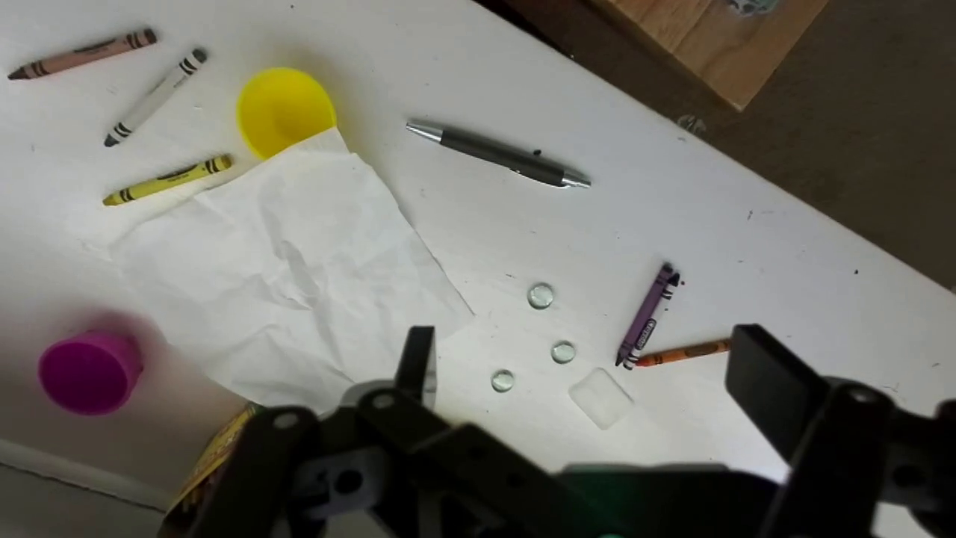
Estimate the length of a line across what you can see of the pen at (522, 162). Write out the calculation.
Real span ≈ 13.1 cm
Endpoints: (415, 122), (587, 187)
Apparent span = √((587 − 415)² + (187 − 122)²) = 184 px
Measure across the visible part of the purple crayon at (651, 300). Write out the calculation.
Real span ≈ 9.2 cm
Endpoints: (618, 365), (670, 264)
Apparent span = √((670 − 618)² + (365 − 264)²) = 114 px
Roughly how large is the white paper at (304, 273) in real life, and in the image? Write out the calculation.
Real span ≈ 19.5 cm
Endpoints: (184, 356), (398, 210)
Apparent span = √((398 − 184)² + (356 − 210)²) = 259 px
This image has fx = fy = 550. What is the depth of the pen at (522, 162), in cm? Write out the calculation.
Distance = focal length × real span / apparent span = 550 × 13.1 / 184 = 39.2 cm
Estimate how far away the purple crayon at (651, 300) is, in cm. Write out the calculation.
Distance = focal length × real span / apparent span = 550 × 9.2 / 114 = 44.4 cm
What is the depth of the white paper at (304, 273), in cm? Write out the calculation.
Distance = focal length × real span / apparent span = 550 × 19.5 / 259 = 41.4 cm
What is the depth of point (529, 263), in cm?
42.0
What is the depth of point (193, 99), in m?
0.358
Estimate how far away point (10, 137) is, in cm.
35.5
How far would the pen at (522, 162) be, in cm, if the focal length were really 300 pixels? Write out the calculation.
Distance = focal length × real span / apparent span = 300 × 13.1 / 184 = 21.4 cm
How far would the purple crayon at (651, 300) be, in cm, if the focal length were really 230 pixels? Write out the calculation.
Distance = focal length × real span / apparent span = 230 × 9.2 / 114 = 18.6 cm
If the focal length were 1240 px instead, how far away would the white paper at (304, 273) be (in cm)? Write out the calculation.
Distance = focal length × real span / apparent span = 1240 × 19.5 / 259 = 93.4 cm
